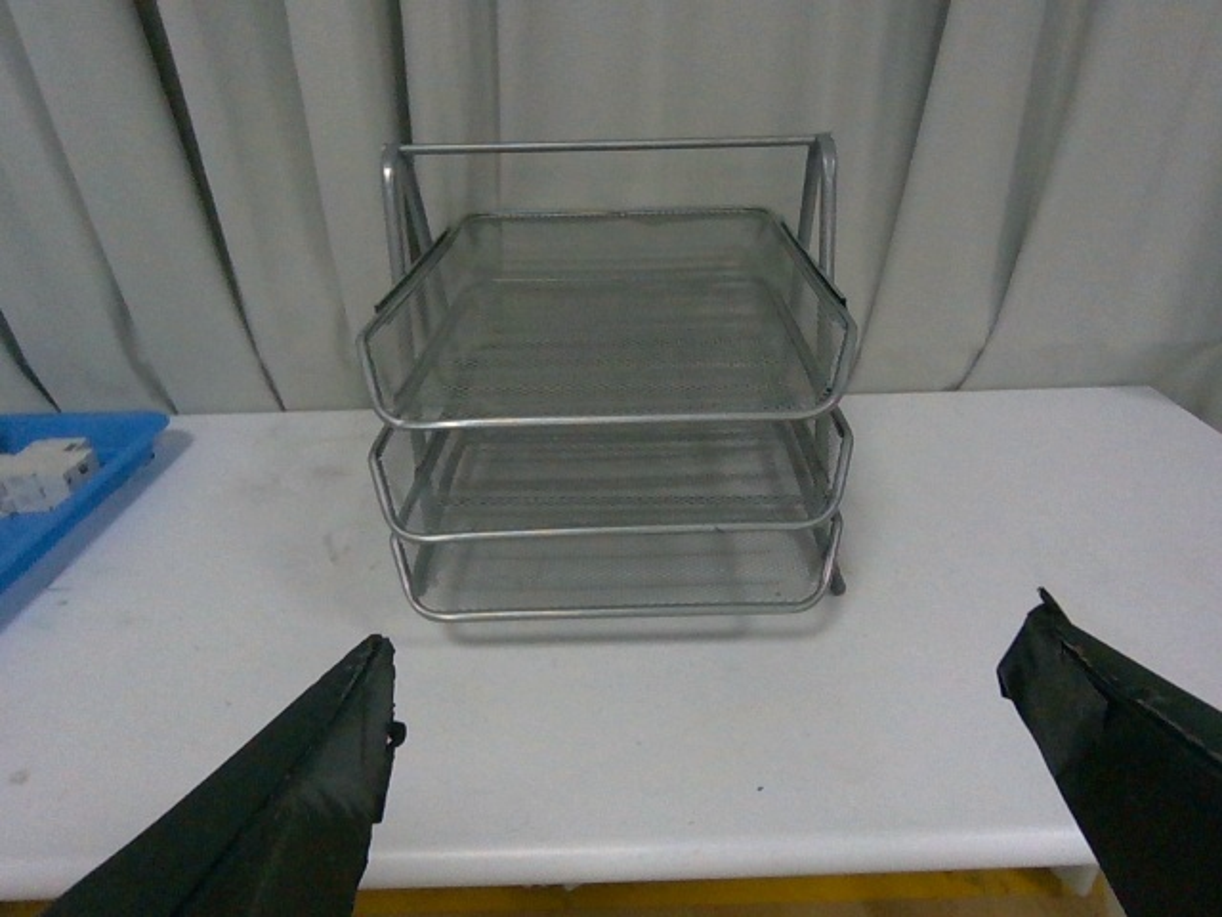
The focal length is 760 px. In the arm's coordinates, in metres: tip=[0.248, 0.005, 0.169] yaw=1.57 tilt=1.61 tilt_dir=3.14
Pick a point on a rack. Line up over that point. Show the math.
Rack: at (697, 411)
Going straight down, the gripper lands: below the picture
Gap right in the picture ≈ 0.032 m
Gap up in the picture ≈ 0.273 m
Picture right, in the arm's axes = (cos(yaw), sin(yaw)) = (cos(1.57), sin(1.57)) = (0.001, 1.000)
Picture up, in the arm's axes = (-sin(yaw), cos(yaw)) = (-1.000, 0.001)
Move = gap right × picture right + gap up × picture up = 0.032 × (0.001, 1.000) + 0.273 × (-1.000, 0.001) = (-0.273, 0.032) m
Goal = tip + move = (0.248, 0.005) + (-0.273, 0.032) = (-0.025, 0.037) m
Distance to move = √((-0.273)² + 0.032²) = 0.275 m
Lined up before the move (within 0.02 m)? 0.275 ≥ 0.02, so no
